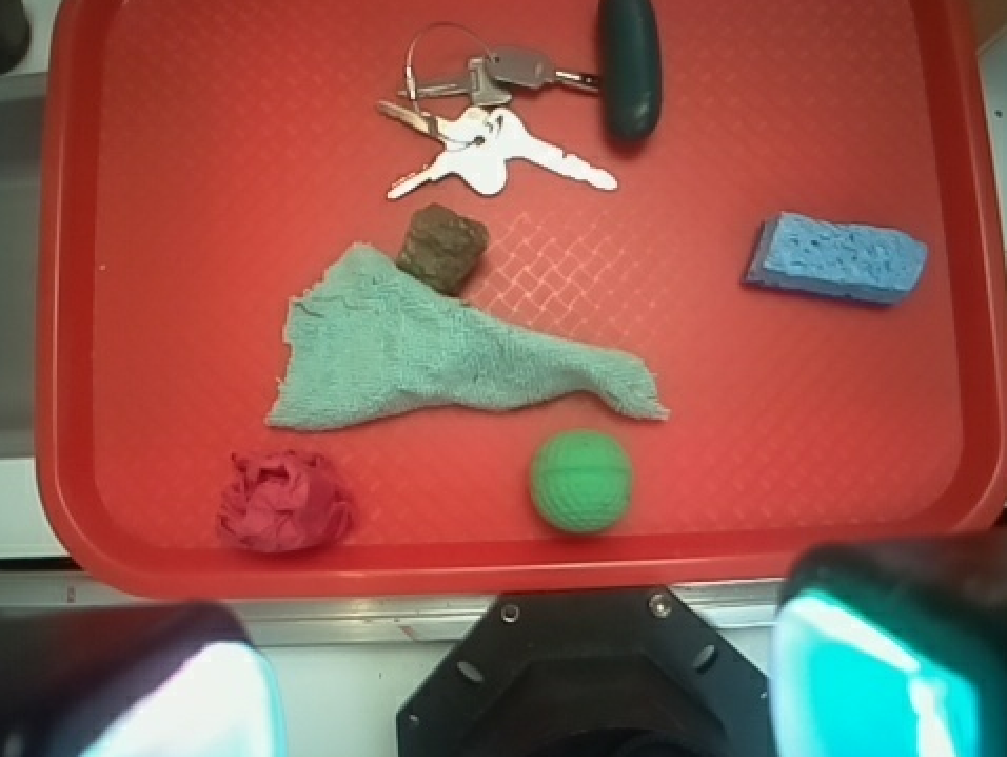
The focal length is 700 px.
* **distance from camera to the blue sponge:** 0.319 m
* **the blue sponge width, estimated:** 0.035 m
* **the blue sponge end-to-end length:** 0.080 m
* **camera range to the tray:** 0.334 m
